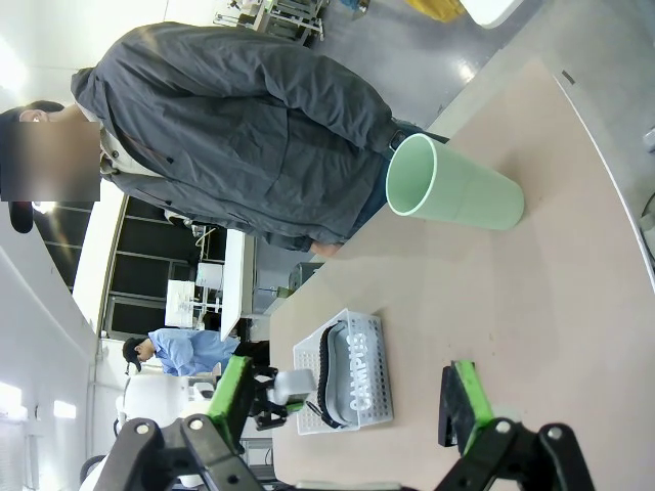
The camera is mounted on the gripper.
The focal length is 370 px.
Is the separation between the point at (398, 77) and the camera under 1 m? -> no
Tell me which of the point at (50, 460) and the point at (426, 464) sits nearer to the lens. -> the point at (426, 464)
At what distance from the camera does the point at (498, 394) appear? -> 0.40 m
